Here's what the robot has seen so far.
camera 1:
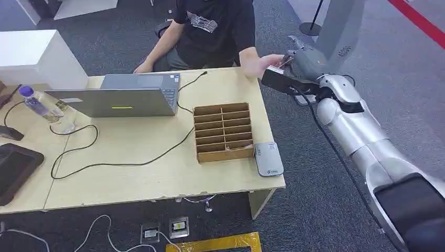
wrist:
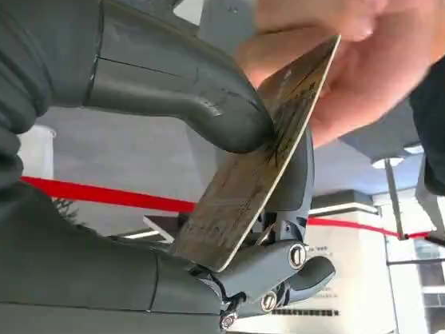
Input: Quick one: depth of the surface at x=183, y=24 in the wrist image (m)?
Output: 1.63 m
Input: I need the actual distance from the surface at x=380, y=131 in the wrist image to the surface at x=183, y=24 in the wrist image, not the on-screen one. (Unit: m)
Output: 2.08 m
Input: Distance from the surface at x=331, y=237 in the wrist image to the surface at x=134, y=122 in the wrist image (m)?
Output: 3.87 m
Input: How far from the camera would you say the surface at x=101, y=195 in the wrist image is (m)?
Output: 1.14 m
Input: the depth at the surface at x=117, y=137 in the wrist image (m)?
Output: 2.94 m
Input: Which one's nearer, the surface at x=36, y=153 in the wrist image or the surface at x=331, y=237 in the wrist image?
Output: the surface at x=36, y=153 in the wrist image
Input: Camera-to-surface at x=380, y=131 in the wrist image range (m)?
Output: 2.95 m
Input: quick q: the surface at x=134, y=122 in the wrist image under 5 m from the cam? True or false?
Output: true
